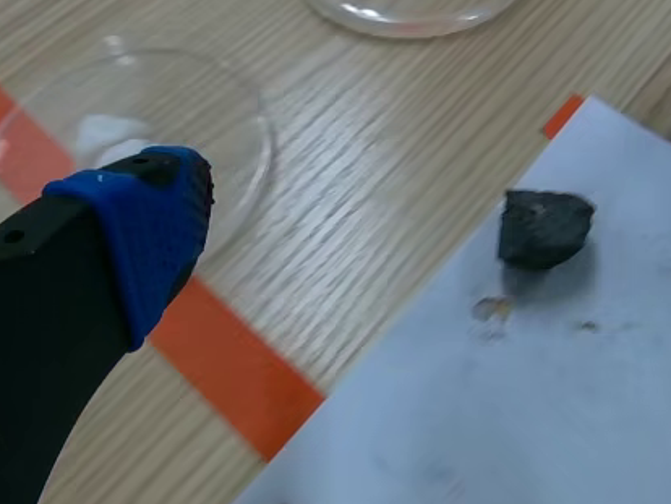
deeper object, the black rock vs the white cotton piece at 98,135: The white cotton piece
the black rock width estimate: 2.1cm
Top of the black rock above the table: 1.8cm
